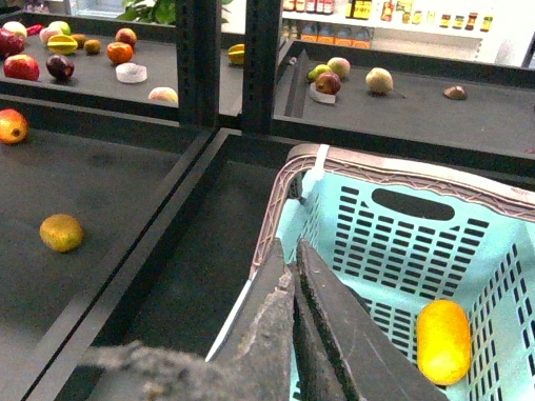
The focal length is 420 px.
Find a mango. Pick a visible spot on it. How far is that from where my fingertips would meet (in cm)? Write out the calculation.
Where the fingertips would meet: pixel (290, 252), depth: about 10.2 cm
Mango: pixel (442, 339), depth: about 50.9 cm
Forward = object depth - fingertip depth = 50.9 - 10.2 = 40.7 cm
Right of the fingertips: about 22.2 cm
Down from the fingertips: about 19.3 cm
Straight-line distance = sqrt(forward^2 + right^2 + down^2) = sqrt(40.7^2 + 22.2^2 + 19.3^2) = 50.2 cm
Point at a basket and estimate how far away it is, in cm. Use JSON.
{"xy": [507, 254], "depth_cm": 51.4}
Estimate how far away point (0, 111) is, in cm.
96.0
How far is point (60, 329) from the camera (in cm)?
48.9
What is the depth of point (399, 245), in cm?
58.7
